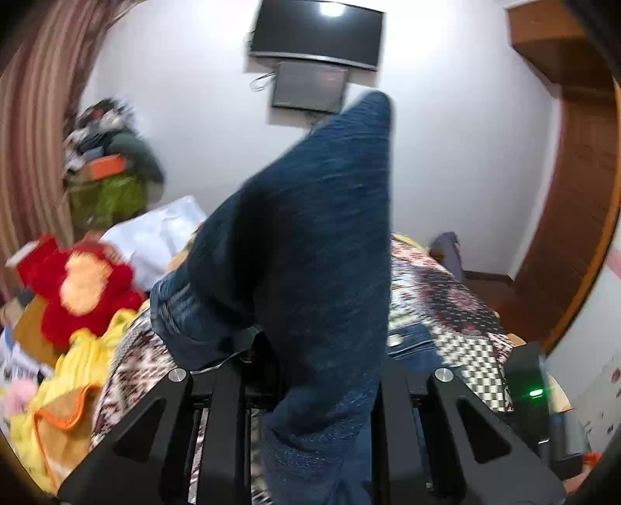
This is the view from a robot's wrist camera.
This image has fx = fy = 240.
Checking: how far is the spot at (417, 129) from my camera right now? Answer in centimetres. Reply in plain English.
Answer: In camera coordinates, the spot at (417, 129) has a depth of 120.3 centimetres.
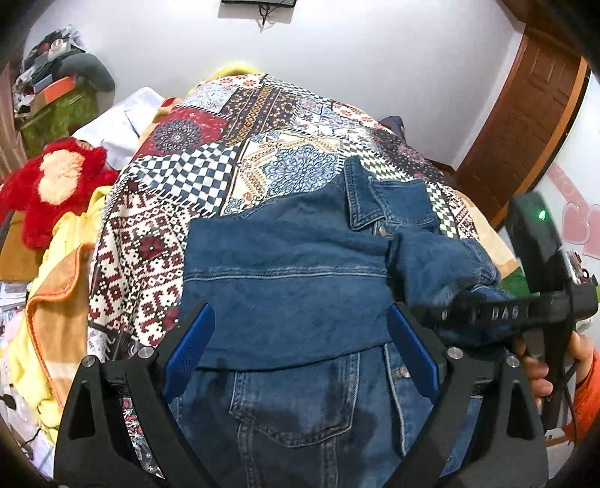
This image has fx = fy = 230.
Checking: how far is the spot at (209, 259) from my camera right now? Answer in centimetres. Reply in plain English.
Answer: In camera coordinates, the spot at (209, 259) has a depth of 27.1 centimetres.
